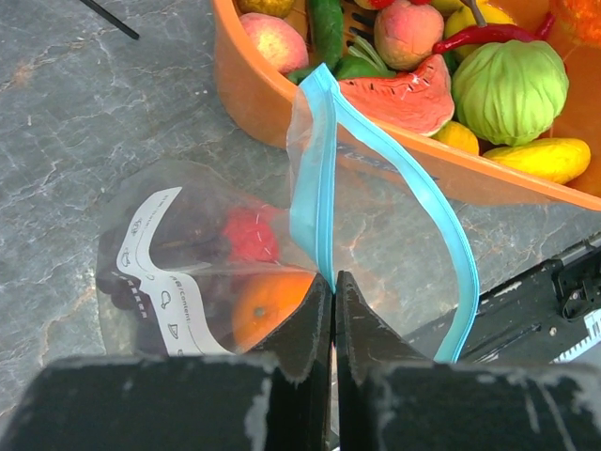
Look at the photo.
<question>For a two-finger grasp, how wide is the green bumpy fruit? Give it in millimeters.</question>
<answer>90 mm</answer>
<question>Determine the distance from the watermelon slice @ (407,101) to the green bumpy fruit @ (508,79). Give it in millimeters.</question>
<answer>82 mm</answer>
<question>please estimate depth for the watermelon slice
Give it in millimeters.</question>
<answer>328 mm</answer>
